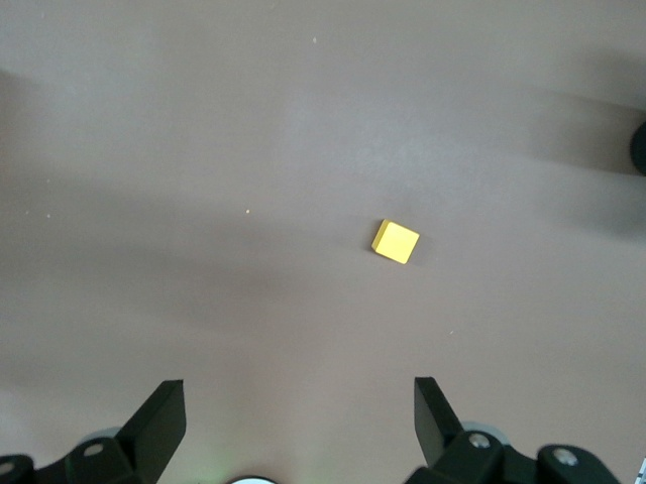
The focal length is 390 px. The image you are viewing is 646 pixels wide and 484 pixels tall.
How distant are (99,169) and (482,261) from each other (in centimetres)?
62.6

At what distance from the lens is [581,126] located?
0.596 meters

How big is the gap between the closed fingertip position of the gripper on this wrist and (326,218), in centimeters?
46.7

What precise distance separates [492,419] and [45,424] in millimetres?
784

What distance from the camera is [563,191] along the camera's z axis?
613 millimetres

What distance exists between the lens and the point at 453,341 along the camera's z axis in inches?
25.80

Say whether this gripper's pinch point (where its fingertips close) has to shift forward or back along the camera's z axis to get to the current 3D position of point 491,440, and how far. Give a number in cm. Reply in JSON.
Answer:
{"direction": "back", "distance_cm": 6.0}

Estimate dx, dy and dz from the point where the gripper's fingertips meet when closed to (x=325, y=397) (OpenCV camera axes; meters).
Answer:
(0.011, 0.207, 0.509)

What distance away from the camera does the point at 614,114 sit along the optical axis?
59.3 centimetres

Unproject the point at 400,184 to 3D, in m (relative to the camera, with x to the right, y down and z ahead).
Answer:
(0.117, -0.093, 0.611)

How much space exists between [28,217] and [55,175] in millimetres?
82

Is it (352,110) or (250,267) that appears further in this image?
(250,267)

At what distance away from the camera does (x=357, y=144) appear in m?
0.600

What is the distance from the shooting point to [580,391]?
0.671 m

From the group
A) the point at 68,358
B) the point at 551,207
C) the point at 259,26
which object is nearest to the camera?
the point at 259,26

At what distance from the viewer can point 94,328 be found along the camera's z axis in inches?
25.57

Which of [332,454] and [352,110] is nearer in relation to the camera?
[352,110]

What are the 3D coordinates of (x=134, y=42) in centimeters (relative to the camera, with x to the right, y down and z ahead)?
(-28.3, -29.8, 57.3)

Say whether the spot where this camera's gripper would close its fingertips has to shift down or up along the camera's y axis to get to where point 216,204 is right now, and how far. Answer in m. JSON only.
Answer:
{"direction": "up", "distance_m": 0.122}

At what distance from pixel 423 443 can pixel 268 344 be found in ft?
1.798

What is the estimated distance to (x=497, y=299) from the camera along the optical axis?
64.3 centimetres

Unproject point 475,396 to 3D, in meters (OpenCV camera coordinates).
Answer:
(0.260, 0.266, 0.672)

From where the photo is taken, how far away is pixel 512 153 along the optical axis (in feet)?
1.978

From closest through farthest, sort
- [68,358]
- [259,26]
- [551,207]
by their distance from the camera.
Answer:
[259,26]
[551,207]
[68,358]

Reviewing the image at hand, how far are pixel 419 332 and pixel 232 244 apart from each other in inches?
13.39

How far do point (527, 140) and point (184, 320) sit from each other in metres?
0.619

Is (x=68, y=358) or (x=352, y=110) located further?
(x=68, y=358)
